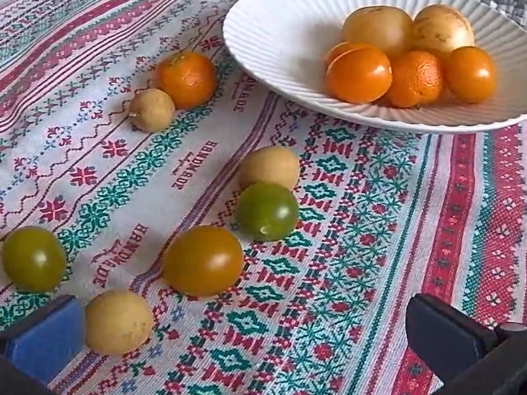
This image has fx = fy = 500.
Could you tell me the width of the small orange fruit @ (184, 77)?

Something like 34 mm.

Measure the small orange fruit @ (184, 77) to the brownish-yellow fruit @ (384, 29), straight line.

Just about 129 mm.

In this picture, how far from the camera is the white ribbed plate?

It's about 329 mm away.

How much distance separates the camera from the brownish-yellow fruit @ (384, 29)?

Its depth is about 295 mm.

